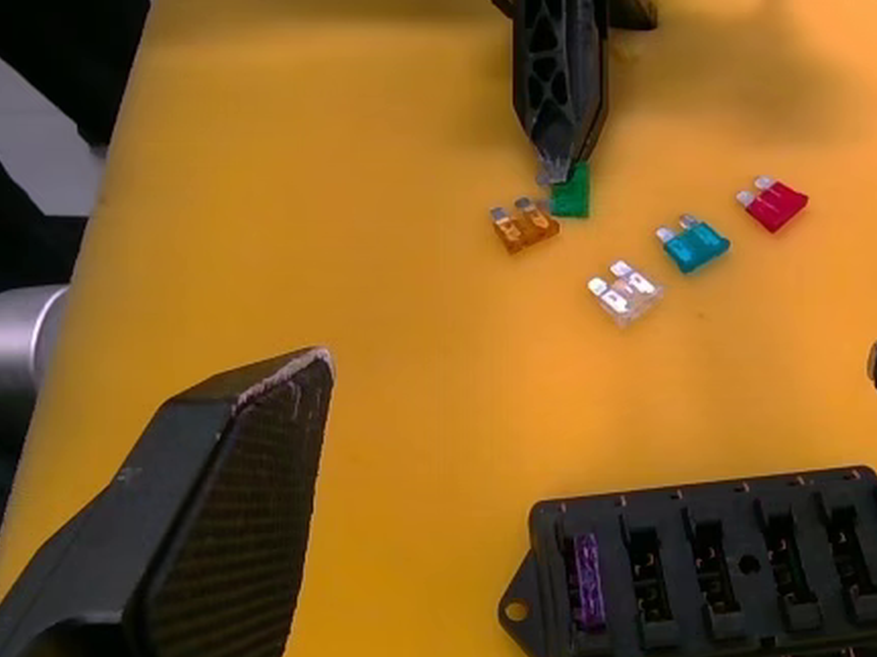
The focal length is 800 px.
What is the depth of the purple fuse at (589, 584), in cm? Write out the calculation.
Real size ≈ 1.9 cm
Endpoints: (586, 536), (592, 629)
Size in the image = √((592 - 586)² + (629 - 536)²) = 93 px
Depth = focal length × real size / size in the image = 800 × 1.9 / 93 = 16.3 cm
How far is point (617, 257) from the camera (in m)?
0.251
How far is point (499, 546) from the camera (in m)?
0.203
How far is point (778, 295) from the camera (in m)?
0.248
